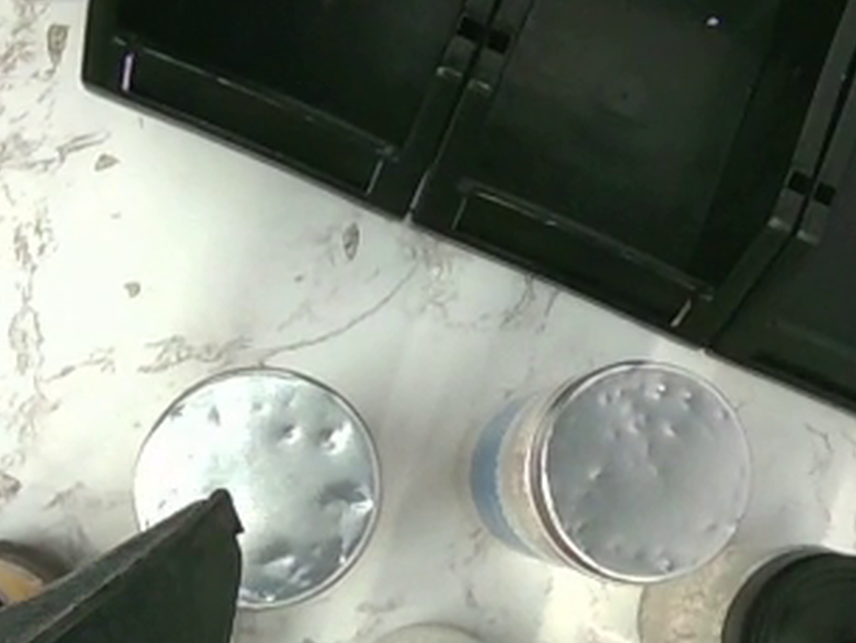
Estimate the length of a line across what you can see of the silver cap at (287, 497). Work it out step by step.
Real span ≈ 5.6 cm
Edges: (171, 404), (360, 555)
Span in pixels = √((360 - 171)² + (555 - 404)²) = 242 px
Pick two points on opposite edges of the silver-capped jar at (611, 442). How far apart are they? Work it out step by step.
Real span ≈ 5.4 cm
Edges: (611, 366), (611, 579)
Span in pixels = 579 - 366 = 213 px
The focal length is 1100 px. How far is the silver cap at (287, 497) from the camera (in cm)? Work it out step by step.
Depth = focal length × real span / span in pixels = 1100 × 5.6 / 242 = 25.5 cm
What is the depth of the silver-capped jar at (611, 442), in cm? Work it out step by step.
Depth = focal length × real span / span in pixels = 1100 × 5.4 / 213 = 27.9 cm
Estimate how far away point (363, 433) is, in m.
0.264
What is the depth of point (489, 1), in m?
0.355
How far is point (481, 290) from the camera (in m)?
0.426
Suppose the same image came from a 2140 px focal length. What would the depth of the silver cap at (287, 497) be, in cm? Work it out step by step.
Depth = focal length × real span / span in pixels = 2140 × 5.6 / 242 = 49.5 cm
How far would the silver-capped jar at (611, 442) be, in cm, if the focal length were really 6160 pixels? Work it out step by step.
Depth = focal length × real span / span in pixels = 6160 × 5.4 / 213 = 156.2 cm
